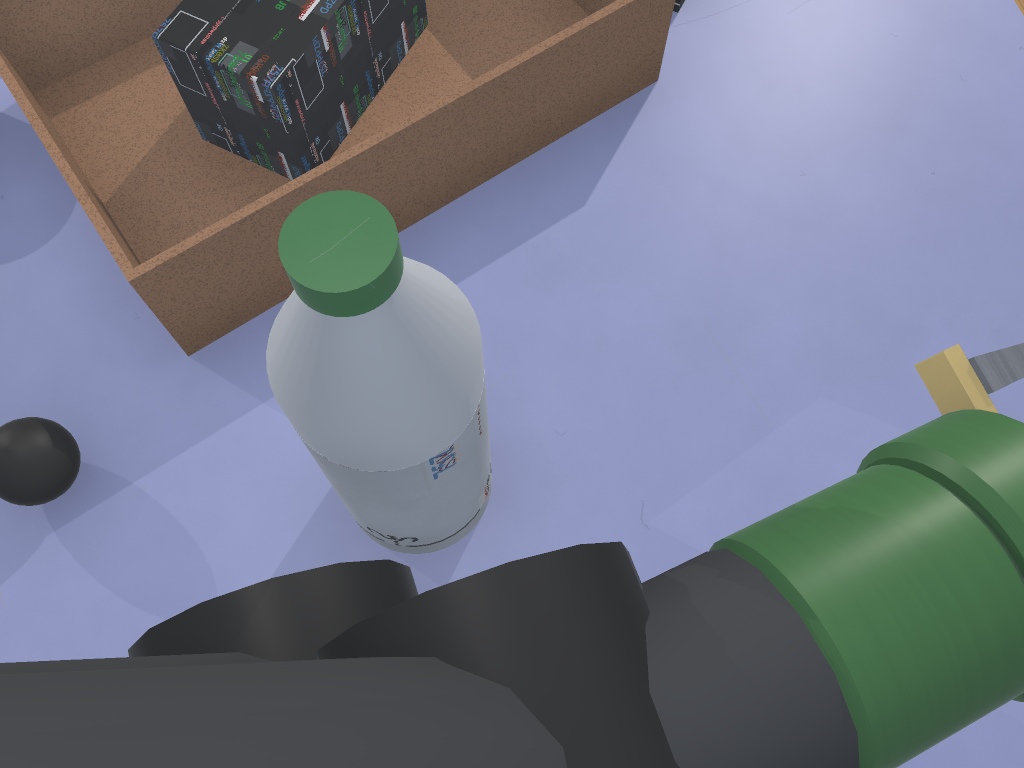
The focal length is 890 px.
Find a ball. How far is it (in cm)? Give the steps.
Location: (36, 461)
Opposite edges: (40, 418), (40, 504)
Size in pixels = 504 - 418 = 86 px
Real size ~ 3.8 cm
Depth = focal length * real size / size in pixels = 890 * 3.8 / 86 = 39.3 cm
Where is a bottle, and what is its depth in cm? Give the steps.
Location: (381, 375)
Opposite edges: (294, 428), (473, 310)
Size in pixels = sqrt((473 - 294)**2 + (428 - 310)**2) = 214 px
Real size ~ 6.6 cm
Depth = focal length * real size / size in pixels = 890 * 6.6 / 214 = 27.4 cm
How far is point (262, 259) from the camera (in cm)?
41.7
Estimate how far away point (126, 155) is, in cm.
48.6
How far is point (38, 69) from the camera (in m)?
0.492
